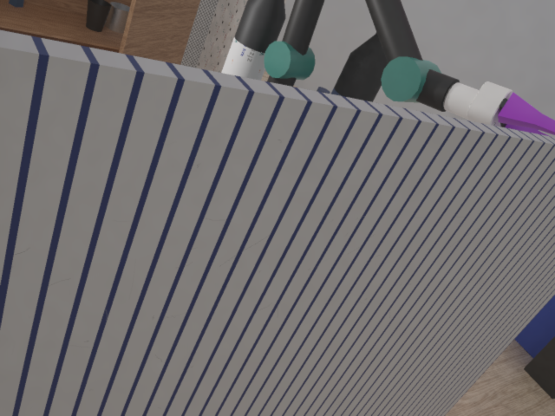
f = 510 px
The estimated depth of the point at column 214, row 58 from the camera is two hundred forty-one centimetres.
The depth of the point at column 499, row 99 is seventy-three centimetres.
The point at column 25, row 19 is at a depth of one hundred seventy-two centimetres.
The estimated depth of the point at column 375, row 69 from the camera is one hundred three centimetres.
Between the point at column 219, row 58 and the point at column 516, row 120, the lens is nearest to the point at column 516, row 120.
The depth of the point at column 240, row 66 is one hundred ten centimetres.
